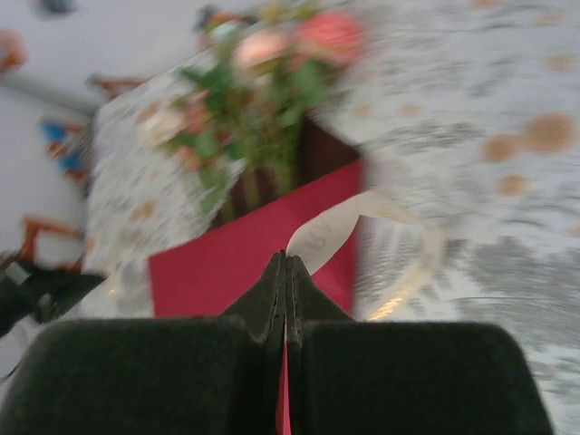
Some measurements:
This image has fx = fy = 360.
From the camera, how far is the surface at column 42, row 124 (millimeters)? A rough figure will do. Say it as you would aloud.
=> seven hundred ninety-seven millimetres
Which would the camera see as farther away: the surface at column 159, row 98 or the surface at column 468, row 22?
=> the surface at column 159, row 98
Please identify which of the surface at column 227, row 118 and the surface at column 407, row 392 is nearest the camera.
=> the surface at column 407, row 392
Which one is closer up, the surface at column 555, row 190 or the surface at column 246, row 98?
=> the surface at column 555, row 190
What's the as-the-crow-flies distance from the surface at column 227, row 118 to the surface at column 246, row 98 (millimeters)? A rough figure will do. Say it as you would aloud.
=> forty millimetres
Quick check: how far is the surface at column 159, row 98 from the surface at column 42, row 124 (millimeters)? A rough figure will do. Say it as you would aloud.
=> three hundred twenty-one millimetres
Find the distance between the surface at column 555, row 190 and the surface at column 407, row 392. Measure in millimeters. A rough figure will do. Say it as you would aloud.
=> three hundred sixty-four millimetres
